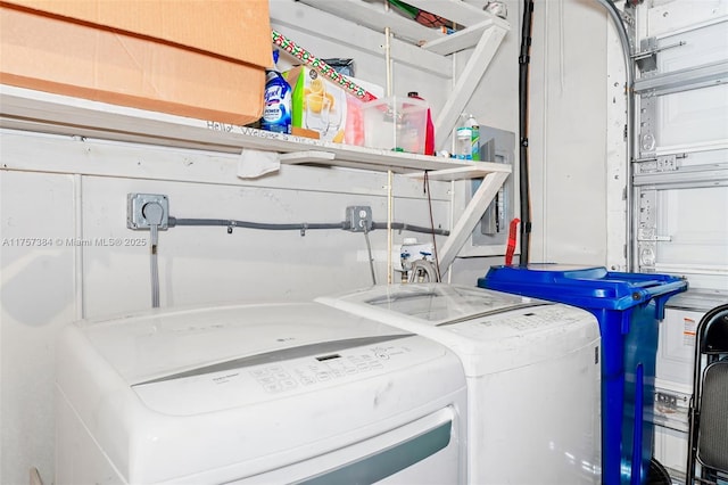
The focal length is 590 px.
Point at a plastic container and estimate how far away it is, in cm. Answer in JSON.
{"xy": [396, 124], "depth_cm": 213.7}
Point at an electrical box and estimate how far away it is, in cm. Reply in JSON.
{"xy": [506, 192], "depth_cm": 289.6}
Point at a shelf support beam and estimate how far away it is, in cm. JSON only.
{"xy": [468, 82], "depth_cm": 248.2}
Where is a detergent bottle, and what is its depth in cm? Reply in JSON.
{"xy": [276, 100], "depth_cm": 177.6}
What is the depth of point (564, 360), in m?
1.540
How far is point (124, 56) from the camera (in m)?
1.391
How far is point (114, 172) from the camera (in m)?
1.720
